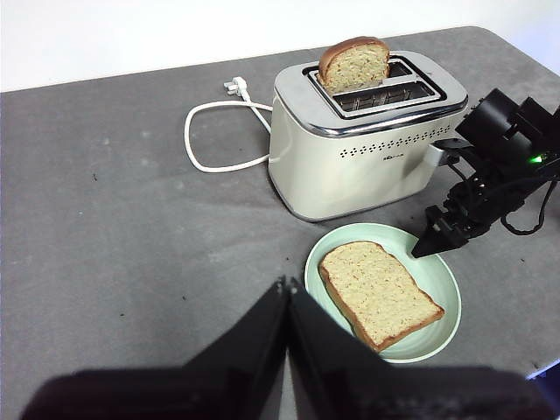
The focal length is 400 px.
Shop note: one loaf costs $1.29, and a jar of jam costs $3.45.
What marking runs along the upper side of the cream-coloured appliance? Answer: Rows of small dark dots run along its upper side.
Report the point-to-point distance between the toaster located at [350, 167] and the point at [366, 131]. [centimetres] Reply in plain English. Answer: As the crow flies, the toaster located at [350, 167] to the point at [366, 131] is 5.6 cm.
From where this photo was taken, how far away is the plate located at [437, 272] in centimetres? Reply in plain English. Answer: Relative to the camera, the plate located at [437, 272] sits at a depth of 51.5 cm.
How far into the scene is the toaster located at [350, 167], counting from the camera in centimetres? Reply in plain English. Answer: The toaster located at [350, 167] appears at a camera distance of 50.5 cm.
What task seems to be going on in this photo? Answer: Making toast
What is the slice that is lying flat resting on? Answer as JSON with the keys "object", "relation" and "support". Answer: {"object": "slice of bread", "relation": "on", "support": "plate"}
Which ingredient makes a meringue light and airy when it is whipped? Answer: Egg whites
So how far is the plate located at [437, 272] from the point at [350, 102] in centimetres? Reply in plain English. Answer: Between the plate located at [437, 272] and the point at [350, 102], the distance is 24.5 cm.
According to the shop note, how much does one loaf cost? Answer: One loaf costs $1.29.
